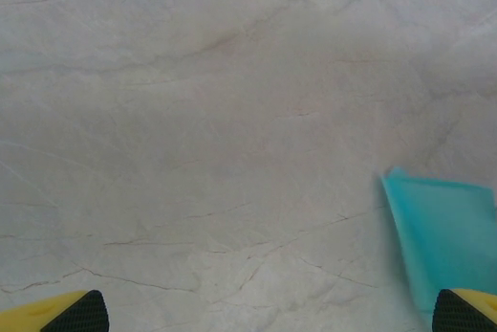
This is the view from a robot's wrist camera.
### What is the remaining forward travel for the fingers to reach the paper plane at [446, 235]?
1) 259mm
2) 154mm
2

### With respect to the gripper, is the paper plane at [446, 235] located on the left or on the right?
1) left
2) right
2

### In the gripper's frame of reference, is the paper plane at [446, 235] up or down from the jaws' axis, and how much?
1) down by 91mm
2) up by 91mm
1

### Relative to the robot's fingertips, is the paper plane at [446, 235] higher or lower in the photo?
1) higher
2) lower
1

